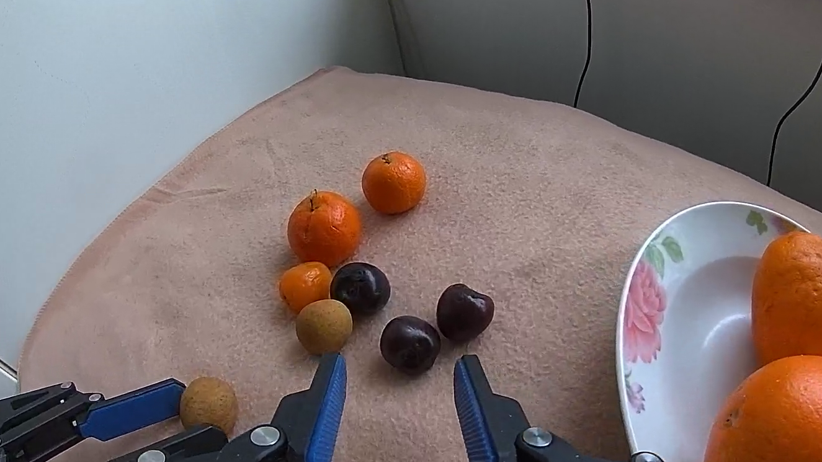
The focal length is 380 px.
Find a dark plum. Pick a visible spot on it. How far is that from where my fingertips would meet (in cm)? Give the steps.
Where the fingertips would meet: at (398, 372), depth ≈ 12.9 cm
Dark plum: at (409, 343), depth ≈ 14.9 cm
Ahead = object depth - fingertip depth = 14.9 - 12.9 = 2.0 cm
Right of the fingertips ≈ 0.4 cm
Down from the fingertips ≈ -0.7 cm
Distance = √(ahead² + right² + down²) = √(2.0² + 0.4² + (-0.7)²) = 2.2 cm
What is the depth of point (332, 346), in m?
0.163
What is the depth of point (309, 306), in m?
0.166
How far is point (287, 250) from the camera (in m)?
0.220
